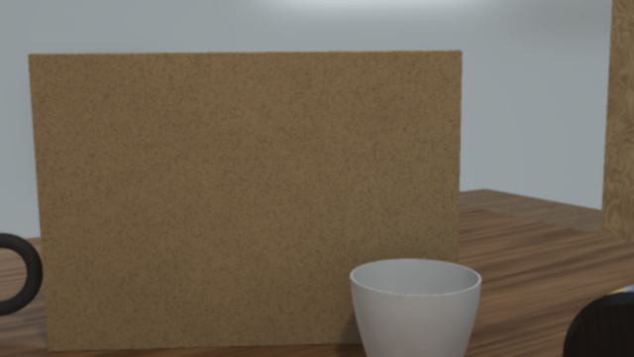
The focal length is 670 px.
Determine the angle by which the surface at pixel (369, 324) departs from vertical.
11°
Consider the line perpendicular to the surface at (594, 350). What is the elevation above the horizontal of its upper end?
0°
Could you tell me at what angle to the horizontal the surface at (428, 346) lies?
77°
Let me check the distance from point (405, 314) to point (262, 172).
12.3 centimetres
